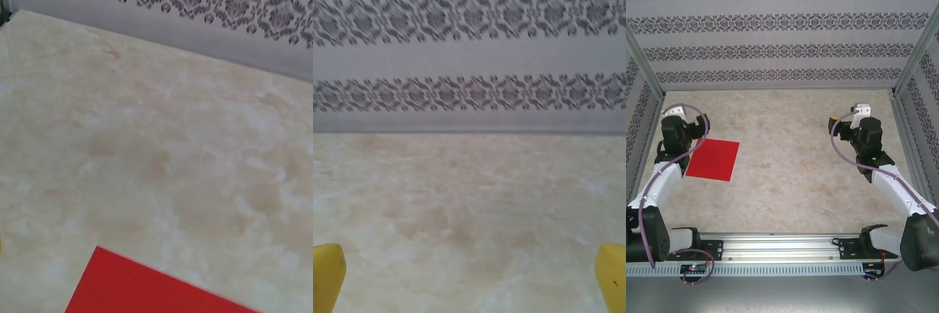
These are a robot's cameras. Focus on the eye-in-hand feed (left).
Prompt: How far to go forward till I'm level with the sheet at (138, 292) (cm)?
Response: About 10.9 cm

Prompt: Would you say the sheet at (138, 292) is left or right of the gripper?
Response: Left

